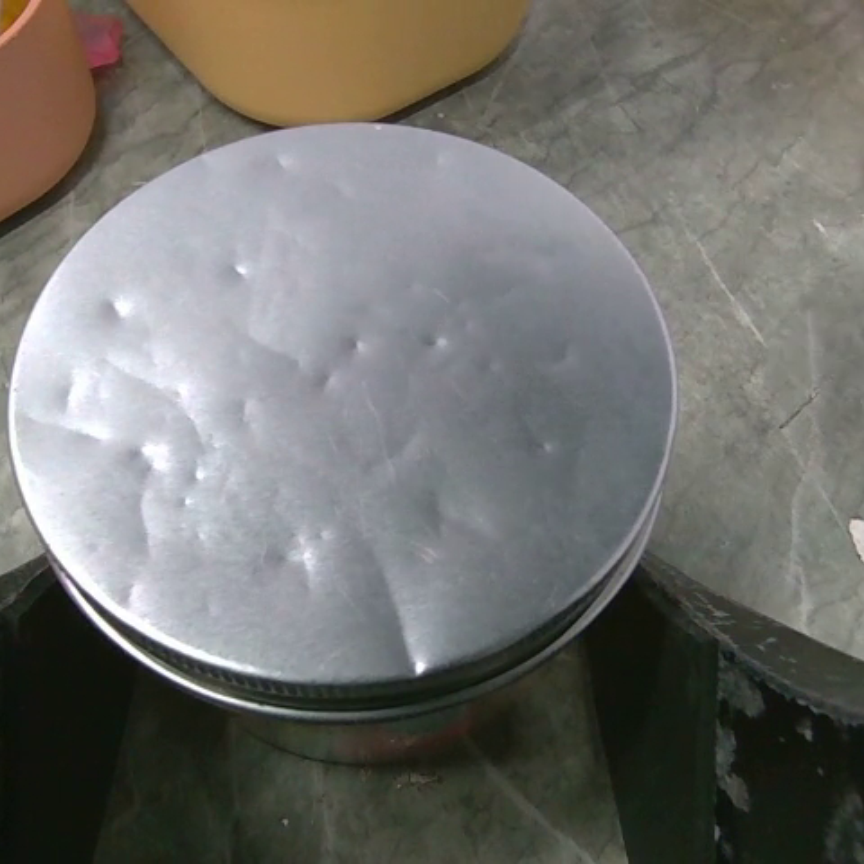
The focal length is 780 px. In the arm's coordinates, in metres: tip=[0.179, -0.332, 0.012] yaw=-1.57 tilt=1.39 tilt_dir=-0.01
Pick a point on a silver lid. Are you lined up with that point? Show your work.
Silver lid: at (342, 377)
Where the gripper would land if lowered vertically: (369, 528)
Gap right in the image ~ -0.004 m
Gap up in the image ~ -0.006 m (measured parallel to the ground, though from here the point appears above the landing spot)
Image right, in the arm's axes = (cos(yaw), sin(yaw)) = (cos(-1.57), sin(-1.57)) = (0.001, -1.000)
Image up, in the arm's axes = (-sin(yaw), cos(yaw)) = (1.000, 0.001)
Move = gap right * image right + gap up * image up = -0.004 * (0.001, -1.000) + (-0.006) * (1.000, 0.001) = (-0.006, 0.004) m
Goal = tip + move = (0.179, -0.332) + (-0.006, 0.004) = (0.173, -0.328) m
Distance to move = sqrt((-0.006)**2 + 0.004**2) = 0.007 m
Lined up (within 0.02 m)? 0.007 < 0.02, so yes
